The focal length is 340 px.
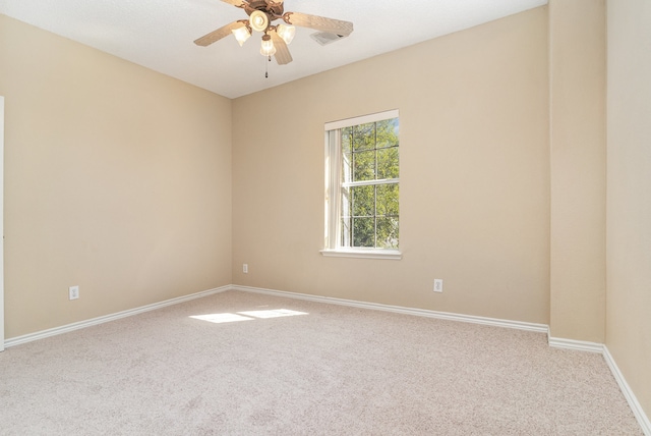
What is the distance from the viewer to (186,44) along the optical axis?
319 centimetres

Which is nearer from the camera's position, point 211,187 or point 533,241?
point 533,241

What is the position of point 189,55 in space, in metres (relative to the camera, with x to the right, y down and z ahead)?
(-1.37, -1.64, 3.41)

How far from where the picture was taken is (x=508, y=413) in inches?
65.1

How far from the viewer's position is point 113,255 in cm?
336

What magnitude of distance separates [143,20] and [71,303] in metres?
2.54

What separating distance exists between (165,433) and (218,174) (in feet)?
11.4

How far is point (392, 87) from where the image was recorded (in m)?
3.47

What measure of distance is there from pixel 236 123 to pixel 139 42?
5.36 ft

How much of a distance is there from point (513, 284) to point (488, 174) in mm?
970

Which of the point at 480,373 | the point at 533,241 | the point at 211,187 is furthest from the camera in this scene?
the point at 211,187

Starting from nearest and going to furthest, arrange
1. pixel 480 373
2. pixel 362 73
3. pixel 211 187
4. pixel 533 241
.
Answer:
1. pixel 480 373
2. pixel 533 241
3. pixel 362 73
4. pixel 211 187

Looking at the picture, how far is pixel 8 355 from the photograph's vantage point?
244 cm

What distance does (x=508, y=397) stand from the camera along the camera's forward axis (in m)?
1.79

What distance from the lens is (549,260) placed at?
8.96 feet

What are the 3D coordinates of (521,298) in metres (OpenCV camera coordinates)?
(1.66, 0.69, 2.85)

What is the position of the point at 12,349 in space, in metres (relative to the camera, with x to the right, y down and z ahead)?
(-2.36, 1.00, 2.54)

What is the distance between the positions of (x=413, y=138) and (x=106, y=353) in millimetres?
3172

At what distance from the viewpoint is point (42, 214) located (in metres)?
2.84

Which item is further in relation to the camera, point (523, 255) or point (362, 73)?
point (362, 73)

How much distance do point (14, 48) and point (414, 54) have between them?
136 inches

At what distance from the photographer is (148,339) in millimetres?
2719

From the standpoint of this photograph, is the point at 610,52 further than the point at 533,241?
No
